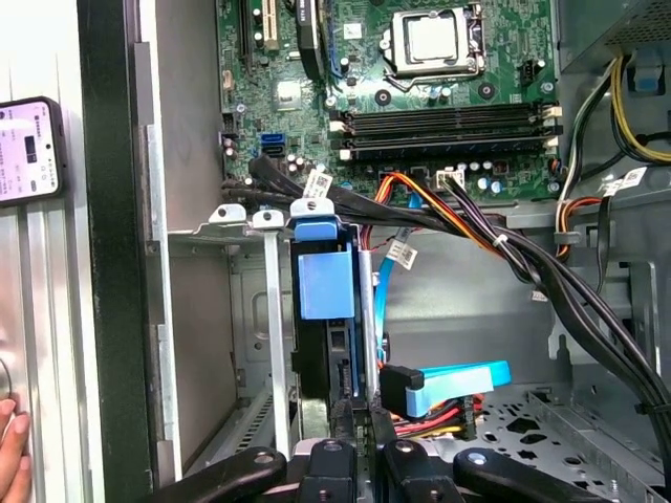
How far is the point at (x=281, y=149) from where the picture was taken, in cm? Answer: The point at (x=281, y=149) sits about 30.1 centimetres away.
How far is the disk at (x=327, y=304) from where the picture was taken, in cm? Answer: The disk at (x=327, y=304) sits about 16.5 centimetres away.
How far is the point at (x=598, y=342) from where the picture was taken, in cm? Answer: The point at (x=598, y=342) sits about 19.2 centimetres away.
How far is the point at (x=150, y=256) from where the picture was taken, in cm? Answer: The point at (x=150, y=256) sits about 15.6 centimetres away.
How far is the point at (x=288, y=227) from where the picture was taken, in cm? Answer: The point at (x=288, y=227) sits about 17.1 centimetres away.
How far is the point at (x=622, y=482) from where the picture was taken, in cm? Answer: The point at (x=622, y=482) sits about 19.5 centimetres away.
